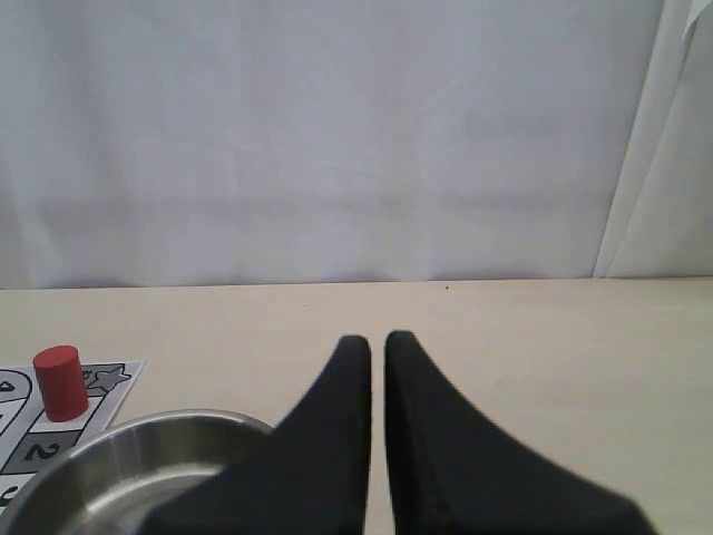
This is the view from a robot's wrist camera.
The estimated depth of the surface at [71, 226] from the camera is 27.2 inches.
In camera coordinates, the surface at [634, 414] has a depth of 18.7 inches.
Of the surface at [490, 234] and the surface at [257, 381], the camera is closer to the surface at [257, 381].
The scene depth at the surface at [255, 472] is 2.6 inches.
